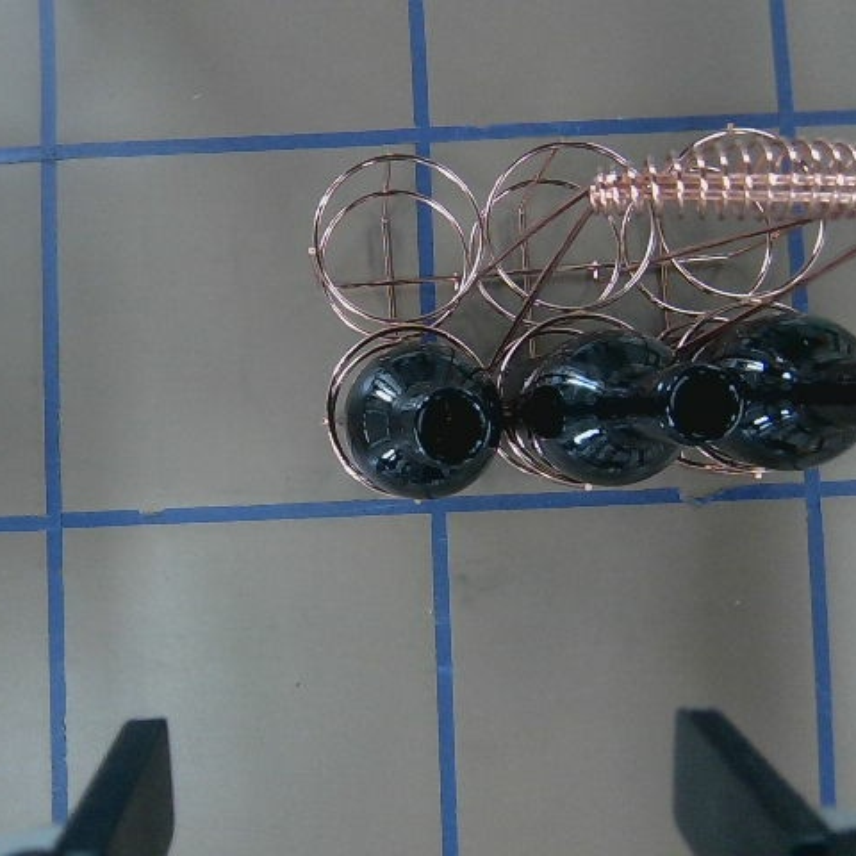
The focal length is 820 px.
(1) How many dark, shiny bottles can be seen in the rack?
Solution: Three bottles
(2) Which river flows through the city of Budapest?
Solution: The Danube flows through Budapest.
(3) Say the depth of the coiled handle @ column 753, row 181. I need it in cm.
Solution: 20.2 cm
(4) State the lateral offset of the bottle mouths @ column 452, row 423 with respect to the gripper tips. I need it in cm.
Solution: 1.9 cm to the right
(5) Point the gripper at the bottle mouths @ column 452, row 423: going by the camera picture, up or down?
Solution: up
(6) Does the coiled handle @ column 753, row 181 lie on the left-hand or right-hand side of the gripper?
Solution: right
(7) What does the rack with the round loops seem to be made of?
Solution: It seems to be made of copper-coloured metal wire.
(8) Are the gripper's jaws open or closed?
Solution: Open, spread wide apart
